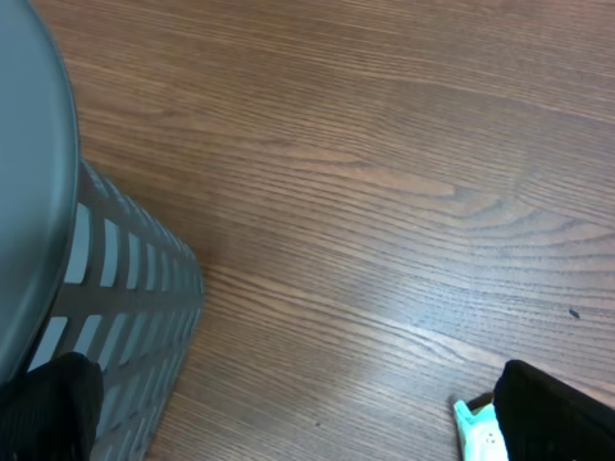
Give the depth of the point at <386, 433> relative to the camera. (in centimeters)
32.6 cm
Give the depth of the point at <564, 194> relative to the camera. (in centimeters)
35.0 cm
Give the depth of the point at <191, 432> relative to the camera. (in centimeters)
33.6 cm
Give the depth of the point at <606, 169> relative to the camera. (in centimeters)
35.2 cm
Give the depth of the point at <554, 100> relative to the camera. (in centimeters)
36.6 cm
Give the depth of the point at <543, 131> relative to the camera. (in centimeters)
36.2 cm
